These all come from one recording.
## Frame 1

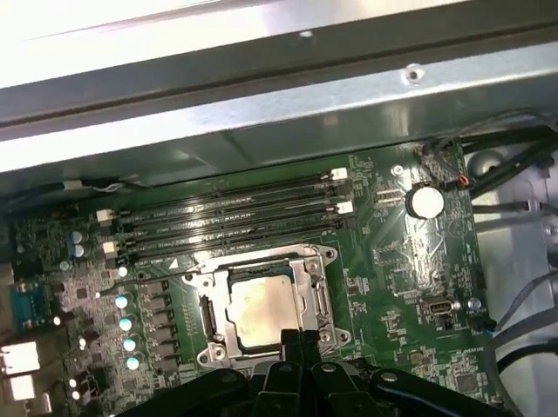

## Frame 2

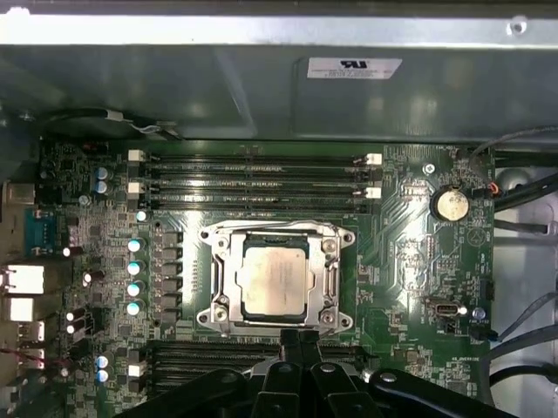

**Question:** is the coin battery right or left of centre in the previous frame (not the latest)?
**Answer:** Right.

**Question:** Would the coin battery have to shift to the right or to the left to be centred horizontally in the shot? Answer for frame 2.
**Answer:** Left.

